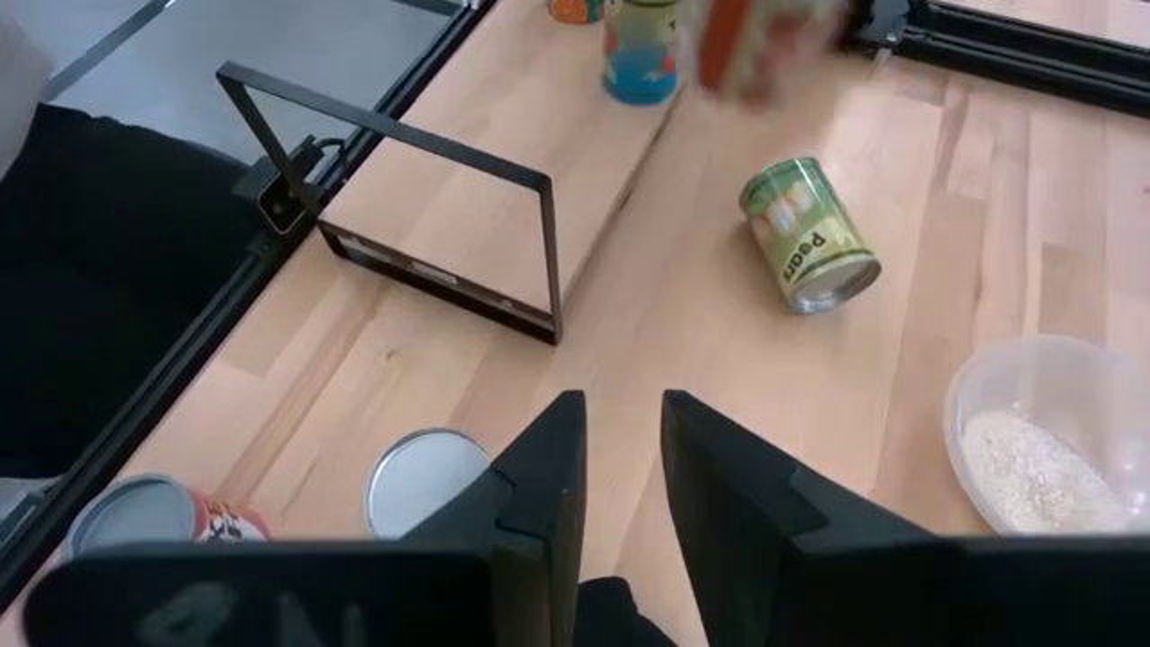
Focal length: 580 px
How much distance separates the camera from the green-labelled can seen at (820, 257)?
Approximately 39.3 cm.
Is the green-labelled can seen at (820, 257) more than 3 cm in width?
yes
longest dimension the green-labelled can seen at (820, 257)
11.5 cm or so.
